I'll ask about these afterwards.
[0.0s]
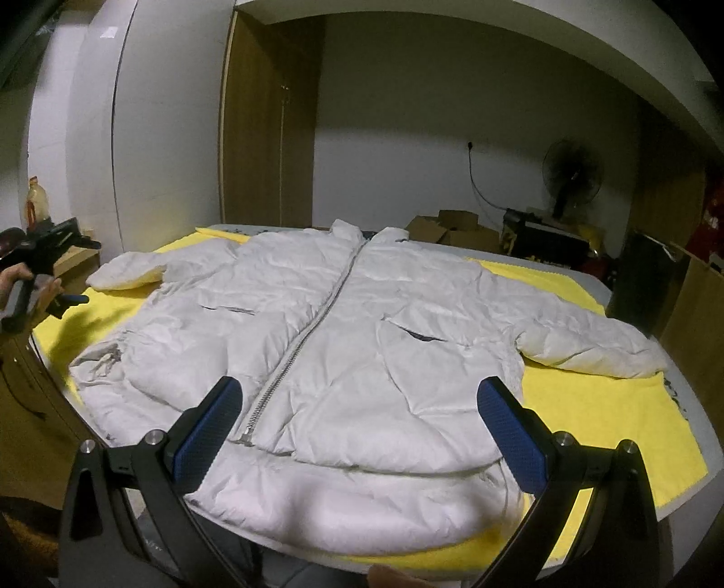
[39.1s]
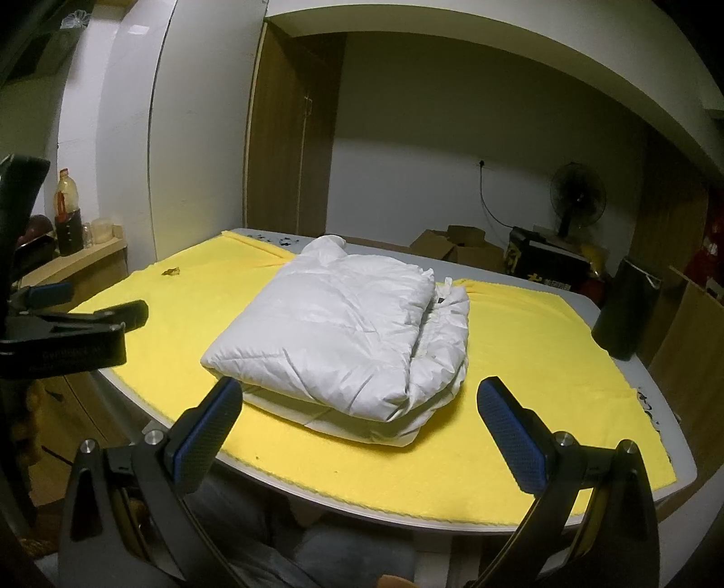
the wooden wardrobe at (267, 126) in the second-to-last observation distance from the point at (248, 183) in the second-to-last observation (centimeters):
34.3
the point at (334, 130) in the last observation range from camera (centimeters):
180.8
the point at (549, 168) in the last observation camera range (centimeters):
152.0
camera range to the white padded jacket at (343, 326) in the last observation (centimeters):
30.7
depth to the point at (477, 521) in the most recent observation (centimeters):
19.6
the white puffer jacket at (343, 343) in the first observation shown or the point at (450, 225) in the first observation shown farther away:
point at (450, 225) in the first observation shown
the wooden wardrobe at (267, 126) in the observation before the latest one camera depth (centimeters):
116.4
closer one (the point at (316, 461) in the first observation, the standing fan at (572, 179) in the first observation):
point at (316, 461) in the first observation
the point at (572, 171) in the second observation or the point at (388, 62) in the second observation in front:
point at (572, 171) in the second observation
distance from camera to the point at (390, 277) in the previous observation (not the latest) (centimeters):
51.8
